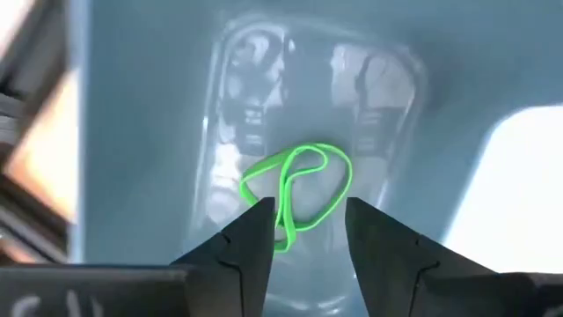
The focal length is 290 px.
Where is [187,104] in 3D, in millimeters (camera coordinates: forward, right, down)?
(143, -48, -29)

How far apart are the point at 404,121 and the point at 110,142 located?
0.457 feet

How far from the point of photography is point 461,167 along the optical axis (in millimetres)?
160

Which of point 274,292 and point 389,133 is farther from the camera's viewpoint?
point 274,292

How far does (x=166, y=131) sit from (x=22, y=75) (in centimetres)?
9.6

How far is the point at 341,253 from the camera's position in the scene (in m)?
0.180

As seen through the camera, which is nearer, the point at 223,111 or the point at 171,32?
the point at 171,32

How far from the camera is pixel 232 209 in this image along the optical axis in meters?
0.176

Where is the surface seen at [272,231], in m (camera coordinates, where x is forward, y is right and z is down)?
(0.077, -0.003, 0.019)

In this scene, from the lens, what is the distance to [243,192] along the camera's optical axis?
172 mm

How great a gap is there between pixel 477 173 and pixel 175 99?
169 mm

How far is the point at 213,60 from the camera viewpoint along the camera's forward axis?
0.489 ft

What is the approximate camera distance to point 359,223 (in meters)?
0.094

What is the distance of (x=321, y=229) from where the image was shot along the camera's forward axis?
0.578ft

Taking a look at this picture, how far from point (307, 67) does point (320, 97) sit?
1.7cm

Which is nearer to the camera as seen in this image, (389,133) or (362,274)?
(362,274)

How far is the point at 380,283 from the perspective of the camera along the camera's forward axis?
0.079 metres
